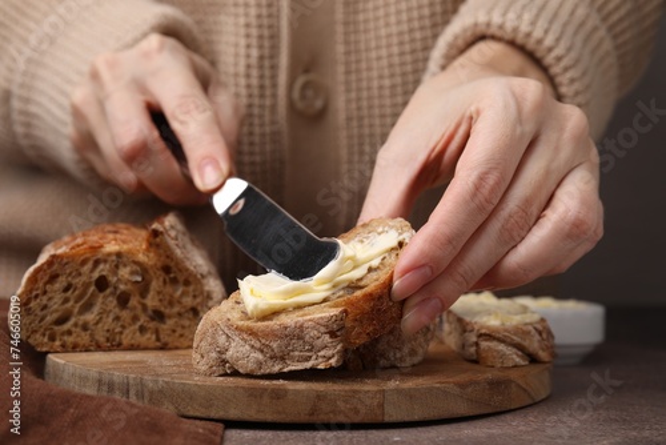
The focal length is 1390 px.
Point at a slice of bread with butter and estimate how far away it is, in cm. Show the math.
Location: (317, 315)
Edge pixels: (192, 357), (389, 288)
Apparent size = sqrt((389 - 192)**2 + (357 - 288)**2) = 209 px
Actual size ~ 9.4 cm
Depth = focal length * actual size / apparent size = 1390 * 9.4 / 209 = 62.5 cm
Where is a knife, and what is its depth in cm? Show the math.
Location: (260, 223)
Edge pixels: (151, 116), (319, 271)
Apparent size = sqrt((319 - 151)**2 + (271 - 116)**2) = 229 px
Actual size ~ 11.0 cm
Depth = focal length * actual size / apparent size = 1390 * 11.0 / 229 = 66.8 cm
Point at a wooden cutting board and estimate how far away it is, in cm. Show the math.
Location: (305, 387)
Edge pixels: (45, 379), (545, 395)
Apparent size = sqrt((545 - 45)**2 + (395 - 379)**2) = 500 px
Actual size ~ 22.1 cm
Depth = focal length * actual size / apparent size = 1390 * 22.1 / 500 = 61.4 cm
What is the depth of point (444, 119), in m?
0.673
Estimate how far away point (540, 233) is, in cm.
65.6
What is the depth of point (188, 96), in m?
0.733
